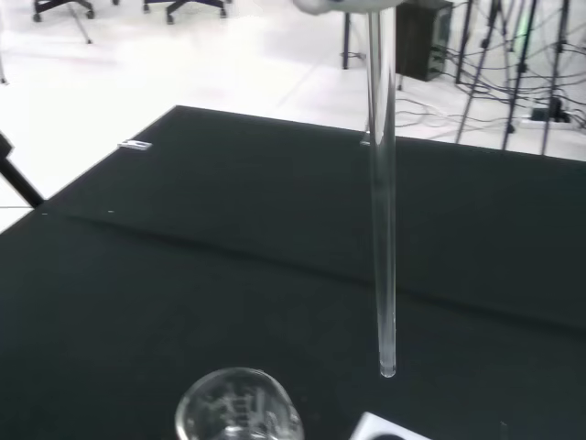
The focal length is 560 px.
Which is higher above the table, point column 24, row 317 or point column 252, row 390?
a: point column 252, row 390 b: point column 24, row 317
a
